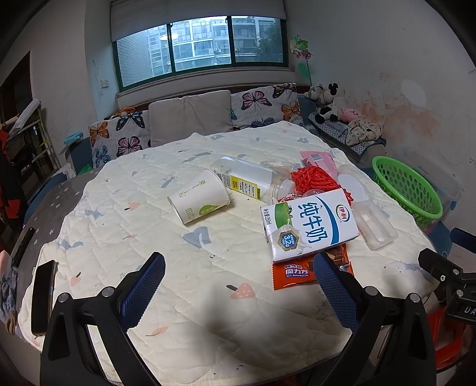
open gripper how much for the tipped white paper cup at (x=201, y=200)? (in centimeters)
~6 centimeters
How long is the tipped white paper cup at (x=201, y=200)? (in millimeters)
~85 millimeters
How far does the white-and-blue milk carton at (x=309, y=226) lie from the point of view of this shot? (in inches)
~7 inches
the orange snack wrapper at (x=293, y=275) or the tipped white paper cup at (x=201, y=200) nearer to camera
the orange snack wrapper
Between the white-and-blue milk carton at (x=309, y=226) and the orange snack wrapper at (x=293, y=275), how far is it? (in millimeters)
~62 millimeters
